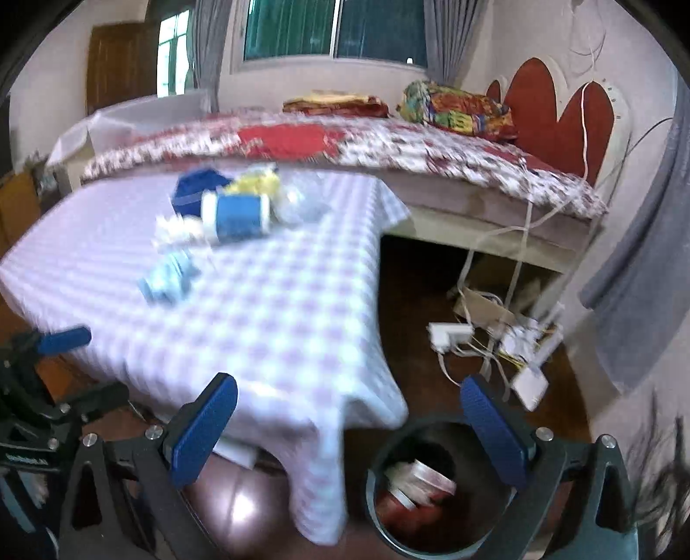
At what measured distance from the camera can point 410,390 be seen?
0.64 metres

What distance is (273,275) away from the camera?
0.28 meters

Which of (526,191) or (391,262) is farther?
(391,262)

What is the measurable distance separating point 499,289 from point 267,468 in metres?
0.95

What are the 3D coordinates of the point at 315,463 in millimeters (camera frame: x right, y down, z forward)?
(-25, 147, 177)

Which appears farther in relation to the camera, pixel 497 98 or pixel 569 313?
pixel 497 98

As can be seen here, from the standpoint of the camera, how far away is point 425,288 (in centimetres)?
95.8

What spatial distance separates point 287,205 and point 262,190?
0.135ft

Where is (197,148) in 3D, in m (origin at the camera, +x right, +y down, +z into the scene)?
(-0.414, -0.380, 0.607)

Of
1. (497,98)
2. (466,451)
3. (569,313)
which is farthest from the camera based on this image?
(497,98)

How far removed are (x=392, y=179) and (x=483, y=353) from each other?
57.7 centimetres

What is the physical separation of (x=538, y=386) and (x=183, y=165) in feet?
4.11

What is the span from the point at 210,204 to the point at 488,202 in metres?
0.63

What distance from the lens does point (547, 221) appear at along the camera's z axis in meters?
0.58

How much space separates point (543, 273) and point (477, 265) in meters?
0.26

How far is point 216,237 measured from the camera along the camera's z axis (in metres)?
0.31

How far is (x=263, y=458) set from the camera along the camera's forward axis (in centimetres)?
41.3

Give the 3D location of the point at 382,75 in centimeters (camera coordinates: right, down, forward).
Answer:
(28.8, -164.1, 165.9)

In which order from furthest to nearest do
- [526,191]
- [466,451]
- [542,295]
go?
[542,295], [526,191], [466,451]

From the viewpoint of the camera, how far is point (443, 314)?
2.826 feet

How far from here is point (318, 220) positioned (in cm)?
38.5

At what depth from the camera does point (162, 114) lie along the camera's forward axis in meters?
1.09
